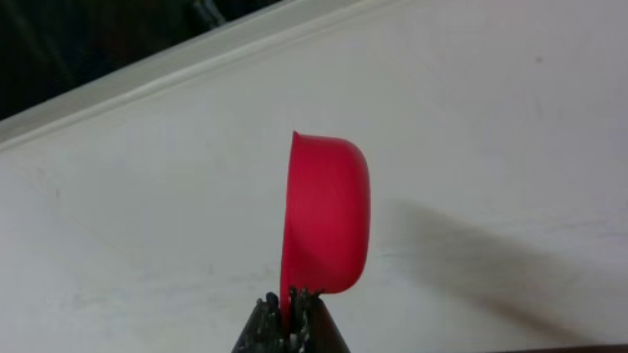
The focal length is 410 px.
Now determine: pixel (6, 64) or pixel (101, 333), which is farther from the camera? Pixel (6, 64).
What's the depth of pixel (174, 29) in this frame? 162.2cm.
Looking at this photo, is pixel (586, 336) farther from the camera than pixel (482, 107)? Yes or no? Yes.
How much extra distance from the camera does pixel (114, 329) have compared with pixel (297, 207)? 41.0cm.
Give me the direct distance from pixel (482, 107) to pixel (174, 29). 158.2cm.
